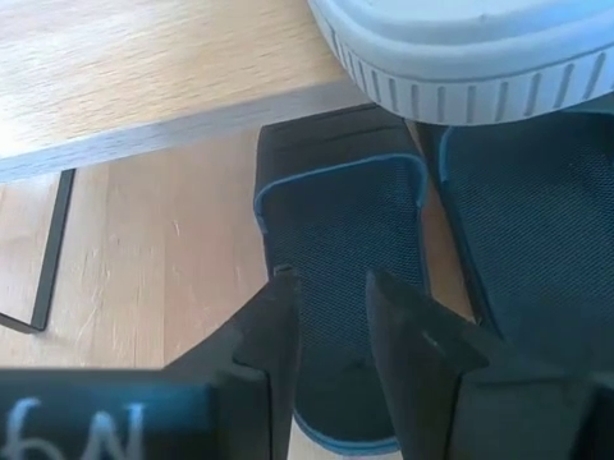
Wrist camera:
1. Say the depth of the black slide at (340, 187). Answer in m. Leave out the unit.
0.229
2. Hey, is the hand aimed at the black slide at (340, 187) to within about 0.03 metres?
yes
